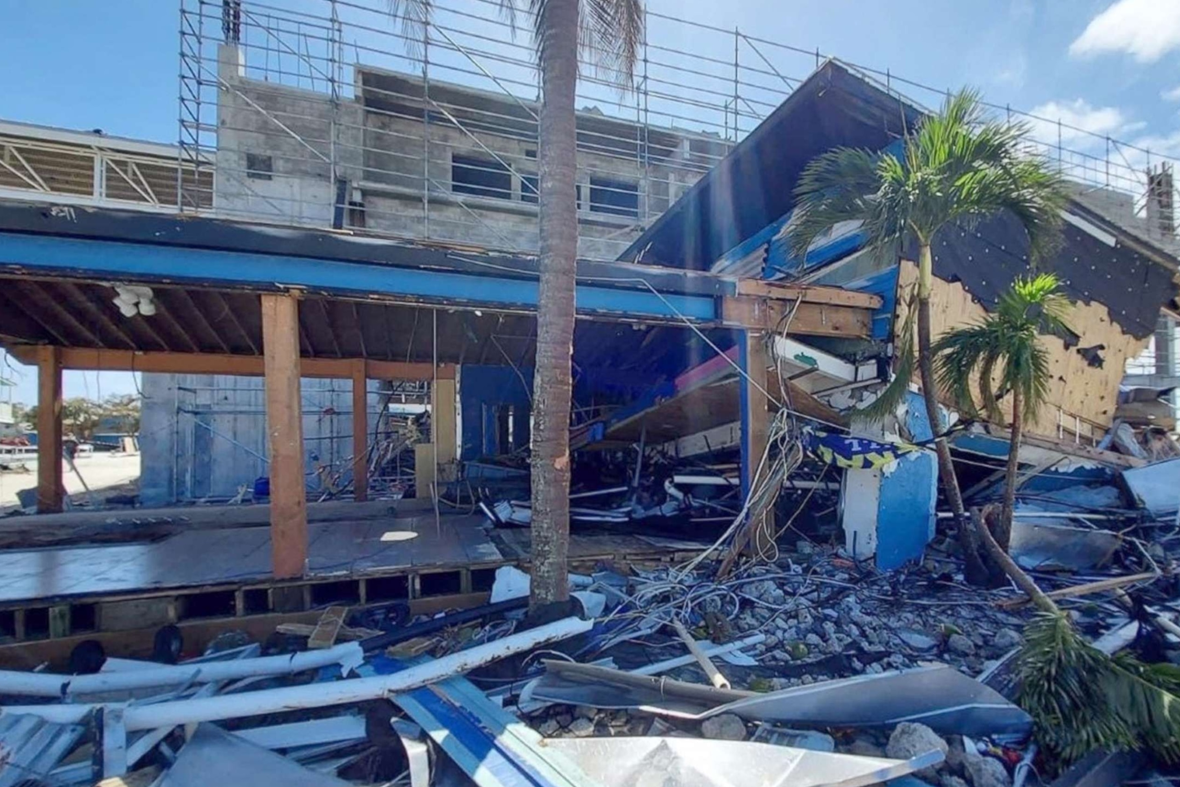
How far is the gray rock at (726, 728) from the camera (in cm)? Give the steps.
Edges: (700, 726), (746, 729)
Actual size ≈ 27.5 cm
Size in the image = √((746 − 700)² + (729 − 726)²) = 46 px
Focal length ≈ 570 px
Distance = focal length × actual size / size in the image = 570 × 27.5 / 46 = 340.8 cm
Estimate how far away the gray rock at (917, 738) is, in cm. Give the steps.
Edges: (885, 746), (948, 746)
Actual size ≈ 33.7 cm
Size in the image = 948 − 885 = 63 px
Distance = focal length × actual size / size in the image = 570 × 33.7 / 63 = 304.9 cm
